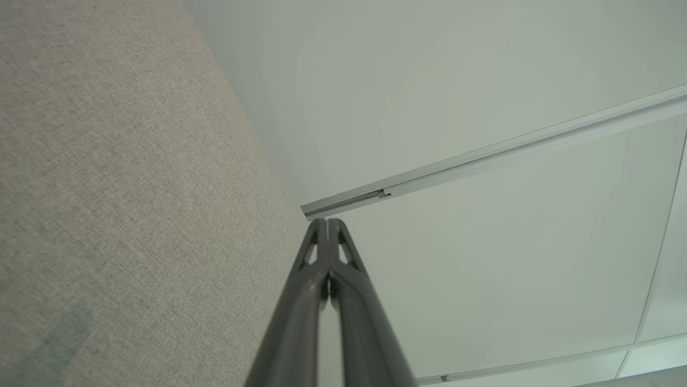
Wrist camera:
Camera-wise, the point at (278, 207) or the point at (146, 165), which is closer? the point at (146, 165)
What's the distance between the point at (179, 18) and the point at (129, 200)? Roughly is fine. 23 cm
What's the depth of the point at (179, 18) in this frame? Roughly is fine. 29 cm
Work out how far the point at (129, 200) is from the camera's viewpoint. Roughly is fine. 17 cm
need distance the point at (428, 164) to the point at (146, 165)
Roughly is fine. 62 cm
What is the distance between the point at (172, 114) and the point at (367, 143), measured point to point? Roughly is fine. 50 cm
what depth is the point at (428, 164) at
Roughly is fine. 70 cm
